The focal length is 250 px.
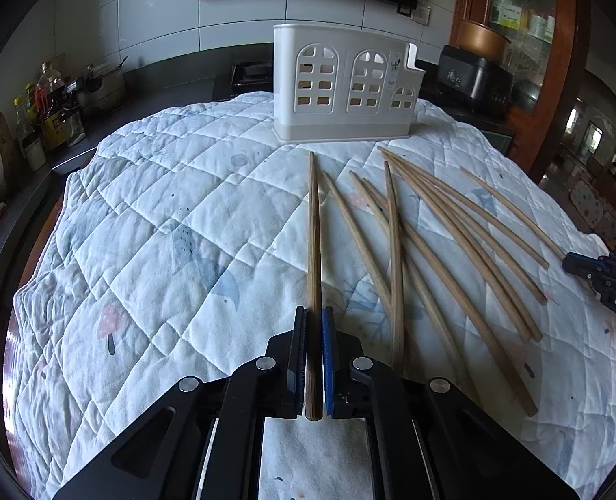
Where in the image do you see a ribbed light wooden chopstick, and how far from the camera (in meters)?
(314, 240), 0.165 meters

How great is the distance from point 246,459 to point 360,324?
0.104 meters

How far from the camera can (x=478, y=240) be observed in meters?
0.187

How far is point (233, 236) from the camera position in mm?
174

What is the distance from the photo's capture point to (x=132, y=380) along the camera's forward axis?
3.97 inches

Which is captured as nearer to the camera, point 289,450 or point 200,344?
point 289,450

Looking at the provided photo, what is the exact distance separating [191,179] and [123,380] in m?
0.189

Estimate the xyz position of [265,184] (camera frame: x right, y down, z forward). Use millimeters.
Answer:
(-38, -58, 216)

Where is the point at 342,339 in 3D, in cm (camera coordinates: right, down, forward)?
(1.4, 3.6, 9.6)

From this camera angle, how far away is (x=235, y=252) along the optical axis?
0.164m

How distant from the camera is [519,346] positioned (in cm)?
11.9

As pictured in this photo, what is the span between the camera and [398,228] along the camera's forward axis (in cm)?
17.7

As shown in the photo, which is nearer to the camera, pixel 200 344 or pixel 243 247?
pixel 200 344

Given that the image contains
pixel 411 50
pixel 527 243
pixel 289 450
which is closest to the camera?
pixel 289 450

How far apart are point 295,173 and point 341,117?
0.104 m

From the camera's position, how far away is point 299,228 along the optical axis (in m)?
0.181

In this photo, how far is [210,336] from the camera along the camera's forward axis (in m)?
0.125

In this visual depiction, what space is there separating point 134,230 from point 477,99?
1049 mm
